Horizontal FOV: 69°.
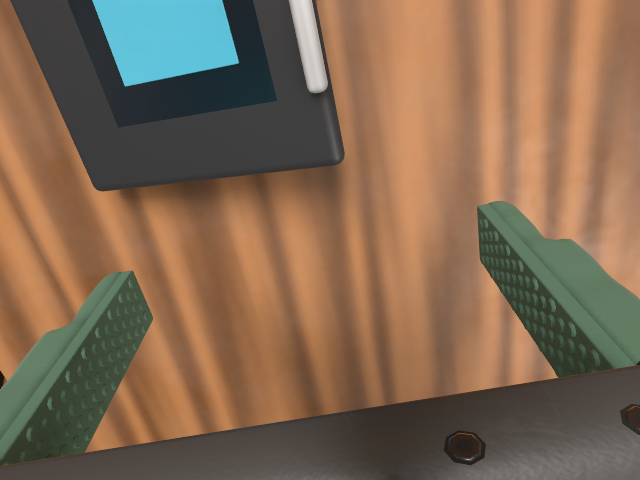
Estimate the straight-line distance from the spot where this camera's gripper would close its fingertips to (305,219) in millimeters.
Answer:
135

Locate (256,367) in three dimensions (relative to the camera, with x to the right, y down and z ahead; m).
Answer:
(-0.046, 0.092, 0.337)

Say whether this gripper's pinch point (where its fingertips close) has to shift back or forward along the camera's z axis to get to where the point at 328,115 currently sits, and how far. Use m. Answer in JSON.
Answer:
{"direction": "forward", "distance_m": 0.042}

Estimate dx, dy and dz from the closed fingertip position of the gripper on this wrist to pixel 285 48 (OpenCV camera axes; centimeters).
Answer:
(-0.9, -8.4, 3.3)

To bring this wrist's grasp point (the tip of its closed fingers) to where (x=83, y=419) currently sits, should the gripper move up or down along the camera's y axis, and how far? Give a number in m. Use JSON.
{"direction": "down", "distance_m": 0.035}

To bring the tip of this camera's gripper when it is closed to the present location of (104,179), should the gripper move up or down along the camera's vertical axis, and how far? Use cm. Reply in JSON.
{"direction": "up", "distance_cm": 3.9}

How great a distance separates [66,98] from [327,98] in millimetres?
129

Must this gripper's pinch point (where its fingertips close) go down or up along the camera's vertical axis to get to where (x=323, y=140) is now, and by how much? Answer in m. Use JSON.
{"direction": "up", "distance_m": 0.050}

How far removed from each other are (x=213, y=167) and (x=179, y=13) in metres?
0.07

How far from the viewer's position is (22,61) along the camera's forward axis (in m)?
0.24

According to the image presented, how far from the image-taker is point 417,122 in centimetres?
26.1

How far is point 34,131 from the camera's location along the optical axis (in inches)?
10.26

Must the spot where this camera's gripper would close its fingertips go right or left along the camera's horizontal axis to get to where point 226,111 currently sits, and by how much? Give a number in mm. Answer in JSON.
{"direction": "left", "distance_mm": 37}

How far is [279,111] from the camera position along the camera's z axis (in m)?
0.20

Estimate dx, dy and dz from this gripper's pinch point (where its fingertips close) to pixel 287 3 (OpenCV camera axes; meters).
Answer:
(-0.008, -0.097, 0.024)

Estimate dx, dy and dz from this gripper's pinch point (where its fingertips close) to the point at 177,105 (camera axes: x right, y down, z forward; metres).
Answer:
(-0.060, -0.068, 0.058)

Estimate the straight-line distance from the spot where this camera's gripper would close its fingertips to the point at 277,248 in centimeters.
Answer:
14.4

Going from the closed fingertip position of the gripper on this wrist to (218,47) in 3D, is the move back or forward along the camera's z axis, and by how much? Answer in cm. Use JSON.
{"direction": "forward", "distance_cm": 3.9}

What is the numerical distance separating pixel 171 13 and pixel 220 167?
0.07m

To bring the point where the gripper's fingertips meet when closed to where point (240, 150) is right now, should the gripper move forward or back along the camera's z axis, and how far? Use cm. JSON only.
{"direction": "forward", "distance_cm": 6.0}
